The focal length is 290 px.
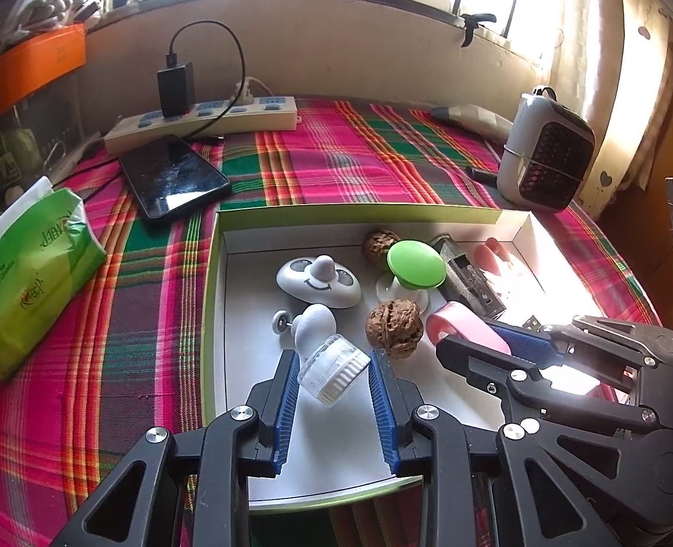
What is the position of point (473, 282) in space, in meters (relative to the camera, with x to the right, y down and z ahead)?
(0.084, 0.005, 0.161)

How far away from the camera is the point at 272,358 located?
13.6 centimetres

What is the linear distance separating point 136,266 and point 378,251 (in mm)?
160

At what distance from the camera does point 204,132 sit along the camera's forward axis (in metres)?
0.286

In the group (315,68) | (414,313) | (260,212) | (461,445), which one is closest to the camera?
(461,445)

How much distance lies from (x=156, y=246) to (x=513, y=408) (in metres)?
0.224

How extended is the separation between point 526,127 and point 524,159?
3.4 centimetres

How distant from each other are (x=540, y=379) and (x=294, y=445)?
0.109 meters

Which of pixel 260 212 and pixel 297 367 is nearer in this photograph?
pixel 297 367

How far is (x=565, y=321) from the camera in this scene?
0.558 feet

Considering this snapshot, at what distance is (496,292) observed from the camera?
0.173 m

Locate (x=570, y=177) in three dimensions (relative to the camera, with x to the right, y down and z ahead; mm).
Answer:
(269, -113, 237)

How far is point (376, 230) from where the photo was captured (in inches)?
7.31

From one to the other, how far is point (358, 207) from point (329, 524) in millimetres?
169

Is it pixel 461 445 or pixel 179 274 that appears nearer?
pixel 461 445

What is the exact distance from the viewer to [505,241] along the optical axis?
224 millimetres

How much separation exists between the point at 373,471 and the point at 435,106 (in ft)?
1.974

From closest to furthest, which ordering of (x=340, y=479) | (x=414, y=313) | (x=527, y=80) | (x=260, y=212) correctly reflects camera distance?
1. (x=340, y=479)
2. (x=414, y=313)
3. (x=260, y=212)
4. (x=527, y=80)

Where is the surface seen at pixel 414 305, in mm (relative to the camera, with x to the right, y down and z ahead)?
(38, 15, 136)

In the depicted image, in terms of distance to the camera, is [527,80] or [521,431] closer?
[521,431]

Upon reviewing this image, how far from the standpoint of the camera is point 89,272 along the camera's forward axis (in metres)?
0.143

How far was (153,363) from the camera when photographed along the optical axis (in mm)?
125

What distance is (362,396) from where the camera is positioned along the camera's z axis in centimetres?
13.0
